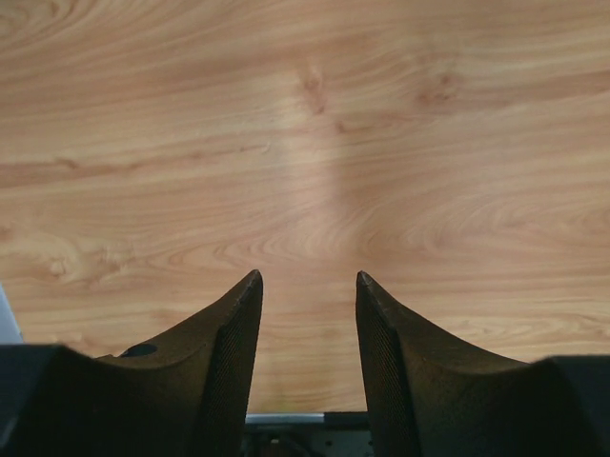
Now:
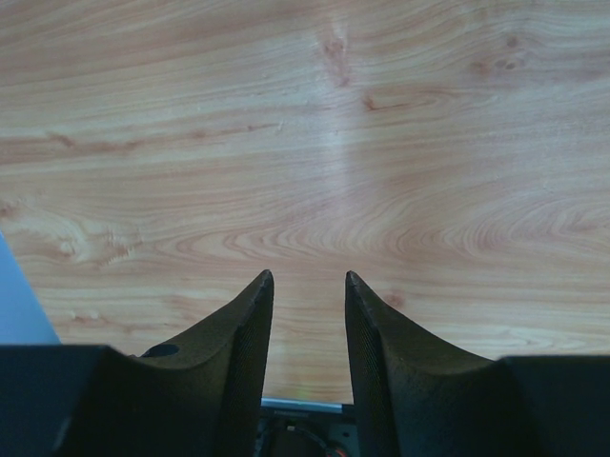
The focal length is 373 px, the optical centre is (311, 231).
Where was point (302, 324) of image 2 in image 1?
[285, 329]
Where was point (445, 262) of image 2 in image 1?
[409, 260]
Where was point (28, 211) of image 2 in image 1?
[22, 233]
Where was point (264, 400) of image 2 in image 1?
[248, 415]
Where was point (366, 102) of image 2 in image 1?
[338, 126]
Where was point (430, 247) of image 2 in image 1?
[395, 247]
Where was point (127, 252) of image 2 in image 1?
[119, 269]
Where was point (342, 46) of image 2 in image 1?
[318, 82]
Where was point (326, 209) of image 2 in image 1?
[306, 218]
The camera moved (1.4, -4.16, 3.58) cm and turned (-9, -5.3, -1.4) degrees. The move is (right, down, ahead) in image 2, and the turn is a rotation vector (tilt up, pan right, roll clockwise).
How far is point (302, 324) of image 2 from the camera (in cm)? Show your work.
Match in image 1: (285, 329)
Lens distortion: small
Corrected for the turn = (285, 329) rotated by (9, 5.3, 1.4) degrees = (318, 268)
Disparity in y = 268 - 324 = -56 px
Pixels from centre = 268 - 231 = 37 px
Depth = (focal length * move down - pixels from centre * move ahead) / disparity = (373 * (-4.16) - 37 * 3.58) / (-56) = (-1551.68 - 132.46) / (-56) = -1684.14 / (-56) = 30.1 cm
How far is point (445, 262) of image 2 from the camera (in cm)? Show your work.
Match in image 1: (409, 260)
Lens distortion: small
Corrected for the turn = (409, 260) rotated by (9, 5.3, 1.4) degrees = (447, 204)
Disparity in y = 204 - 262 = -58 px
Pixels from centre = 204 - 231 = -27 px
Depth = (focal length * move down - pixels from centre * move ahead) / disparity = (373 * (-4.16) - (-27) * 3.58) / (-58) = (-1551.68 - (-96.66)) / (-58) = -1455.02 / (-58) = 25.1 cm
